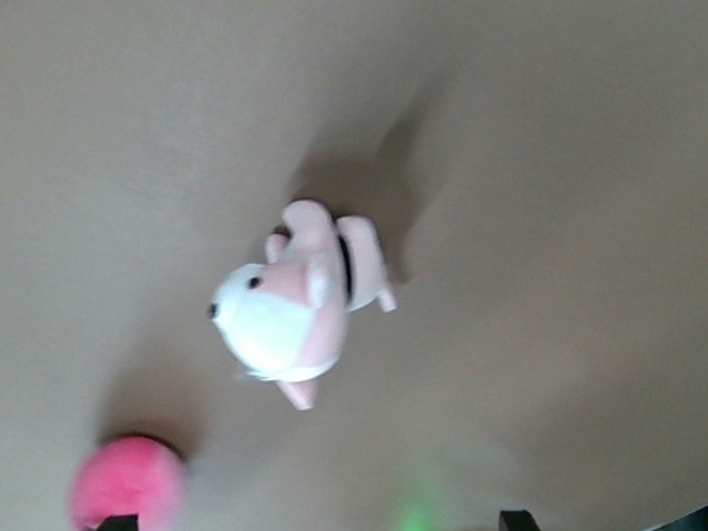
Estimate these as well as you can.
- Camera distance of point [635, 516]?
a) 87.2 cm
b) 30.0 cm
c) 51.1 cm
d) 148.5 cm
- a
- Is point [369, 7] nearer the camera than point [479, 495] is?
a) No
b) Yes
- b
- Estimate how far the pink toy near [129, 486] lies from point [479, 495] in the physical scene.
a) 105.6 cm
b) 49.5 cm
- b
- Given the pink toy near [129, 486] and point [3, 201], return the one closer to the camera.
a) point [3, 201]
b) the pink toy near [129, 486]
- a
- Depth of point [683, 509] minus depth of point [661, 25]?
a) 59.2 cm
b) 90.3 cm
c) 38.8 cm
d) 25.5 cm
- c
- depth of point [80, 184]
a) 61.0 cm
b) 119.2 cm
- a
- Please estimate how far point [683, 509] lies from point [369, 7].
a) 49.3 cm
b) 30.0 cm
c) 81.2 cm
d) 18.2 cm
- c
